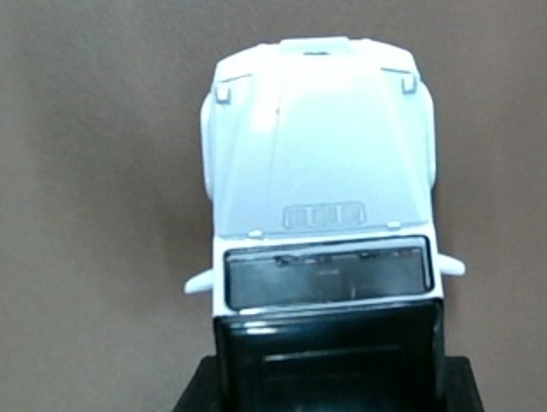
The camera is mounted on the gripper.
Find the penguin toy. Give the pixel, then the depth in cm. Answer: The camera can't see the penguin toy from here.
Find the white jeep toy. Give the pixel, then the depth in cm. Answer: (321, 174), 13.8 cm
